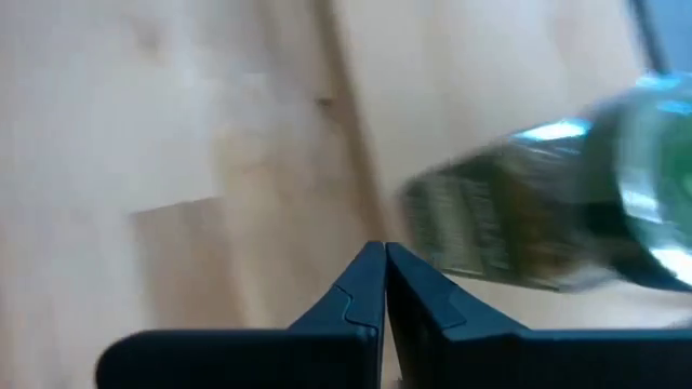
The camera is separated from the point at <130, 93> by 18.2 centimetres.
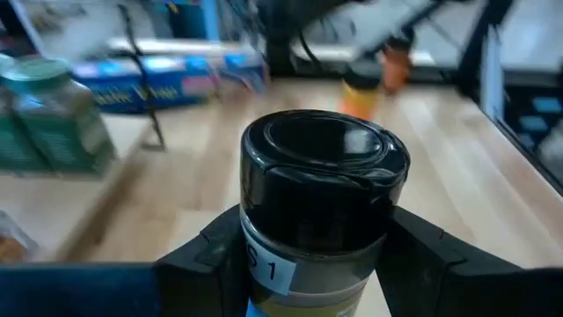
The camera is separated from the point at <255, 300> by 8.5 centimetres.
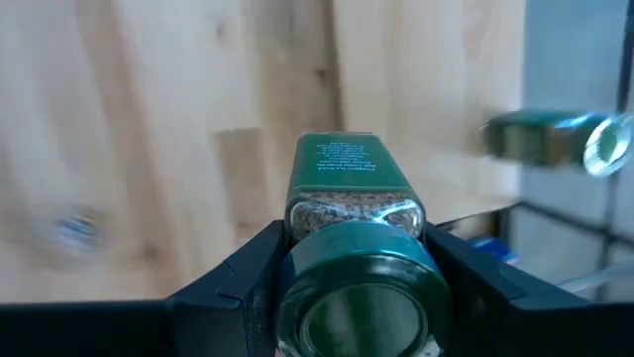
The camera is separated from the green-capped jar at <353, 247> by 7.0 centimetres.
